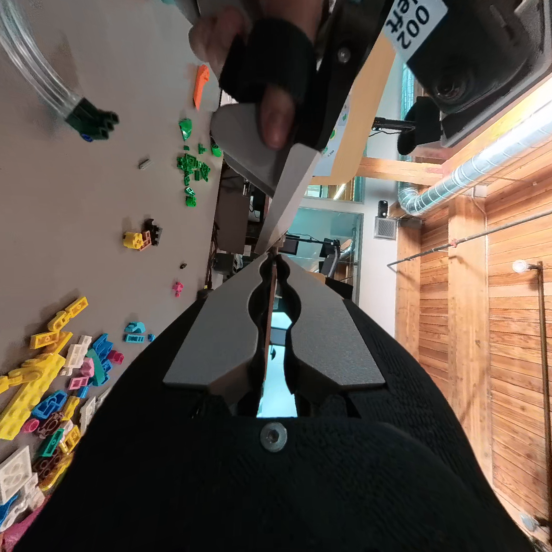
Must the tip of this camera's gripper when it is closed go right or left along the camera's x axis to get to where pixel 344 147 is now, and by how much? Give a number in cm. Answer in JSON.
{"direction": "right", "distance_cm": 19.0}

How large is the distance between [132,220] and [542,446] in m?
3.549

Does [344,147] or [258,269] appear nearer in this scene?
[258,269]

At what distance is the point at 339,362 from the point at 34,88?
0.214m

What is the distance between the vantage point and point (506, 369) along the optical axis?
2468 mm

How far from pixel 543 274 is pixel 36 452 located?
3.438 metres

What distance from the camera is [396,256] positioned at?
13.591ft

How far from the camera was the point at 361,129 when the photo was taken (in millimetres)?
620

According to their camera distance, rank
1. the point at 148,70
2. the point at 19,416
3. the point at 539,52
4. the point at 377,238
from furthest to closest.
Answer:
1. the point at 377,238
2. the point at 539,52
3. the point at 148,70
4. the point at 19,416

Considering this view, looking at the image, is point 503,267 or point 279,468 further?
point 503,267

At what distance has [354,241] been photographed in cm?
435.0

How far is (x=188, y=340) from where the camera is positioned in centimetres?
7.8

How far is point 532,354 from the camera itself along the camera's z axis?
2250 millimetres

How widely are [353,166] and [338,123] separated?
14.0 cm

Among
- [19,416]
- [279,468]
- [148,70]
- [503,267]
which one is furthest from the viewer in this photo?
[503,267]

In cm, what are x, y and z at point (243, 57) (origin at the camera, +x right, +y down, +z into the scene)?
(-1.5, -10.2, 10.8)

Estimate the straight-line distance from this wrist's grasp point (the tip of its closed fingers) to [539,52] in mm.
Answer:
803

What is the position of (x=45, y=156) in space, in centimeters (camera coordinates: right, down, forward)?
(-14.0, -7.3, 14.1)

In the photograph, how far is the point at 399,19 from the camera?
0.135 metres

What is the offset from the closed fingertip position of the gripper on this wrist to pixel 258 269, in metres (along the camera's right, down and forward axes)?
(-0.009, 0.010, -0.038)

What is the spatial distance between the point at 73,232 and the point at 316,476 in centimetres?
20.8

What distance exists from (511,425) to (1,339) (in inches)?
146.52

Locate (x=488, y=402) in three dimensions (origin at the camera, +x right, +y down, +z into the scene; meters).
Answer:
(2.395, 1.425, 2.612)

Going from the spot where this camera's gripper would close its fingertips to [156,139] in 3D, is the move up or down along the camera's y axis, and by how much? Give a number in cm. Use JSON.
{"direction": "up", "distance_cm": 14.1}

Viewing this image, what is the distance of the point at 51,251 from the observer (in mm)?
152

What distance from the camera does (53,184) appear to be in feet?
0.487

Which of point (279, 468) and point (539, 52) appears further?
point (539, 52)
